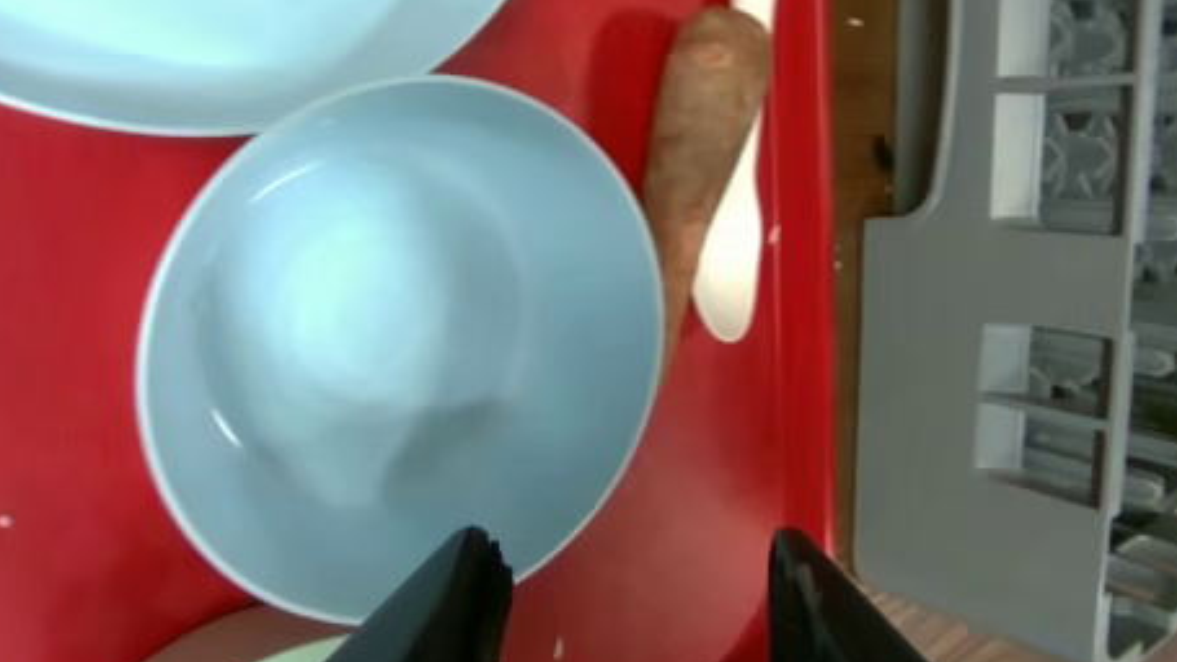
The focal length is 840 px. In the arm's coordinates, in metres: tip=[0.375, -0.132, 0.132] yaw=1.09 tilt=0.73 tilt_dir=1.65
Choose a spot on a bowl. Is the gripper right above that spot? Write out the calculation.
Bowl: at (397, 350)
Where the gripper would land: (291, 364)
Error right in the image ≈ 0.027 m
Error up in the image ≈ 0.000 m
Image right, in the arm's axes = (cos(yaw), sin(yaw)) = (cos(1.09), sin(1.09)) = (0.462, 0.887)
Image up, in the arm's axes = (-sin(yaw), cos(yaw)) = (-0.887, 0.462)
Move = error right × image right + error up × image up = 0.027 × (0.462, 0.887) + 0.000 × (-0.887, 0.462) = (0.012, 0.024) m
Goal = tip + move = (0.375, -0.132) + (0.012, 0.024) = (0.387, -0.108) m
Length of the move = √(0.012² + 0.024²) = 0.027 m
Lined up (within 0.02 m)? 0.027 ≥ 0.02, so no
